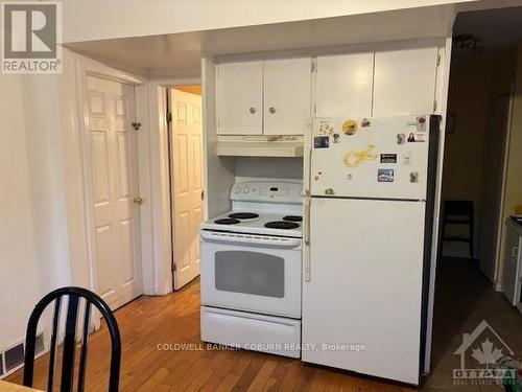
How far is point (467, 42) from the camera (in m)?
3.535
